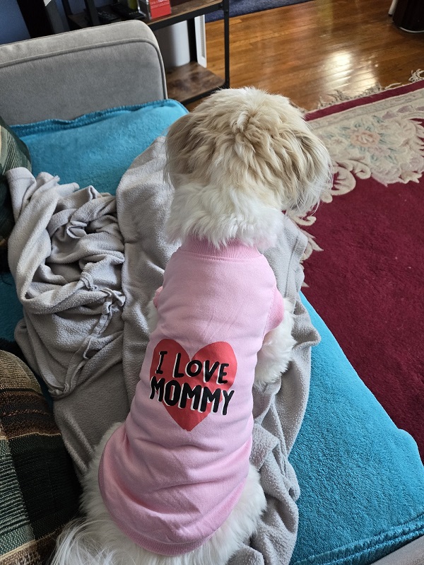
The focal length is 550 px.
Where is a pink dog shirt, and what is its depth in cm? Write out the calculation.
Position in the image: (192, 399)
Endpoints: (154, 552), (234, 242)
Apparent size = √((234 - 154)² + (552 - 242)²) = 320 px
Actual size ≈ 31.0 cm
Depth = focal length · actual size / apparent size = 550 · 31.0 / 320 = 53.3 cm
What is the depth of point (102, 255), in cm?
77.1
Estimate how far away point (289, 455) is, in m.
0.63
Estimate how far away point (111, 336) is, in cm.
70.7
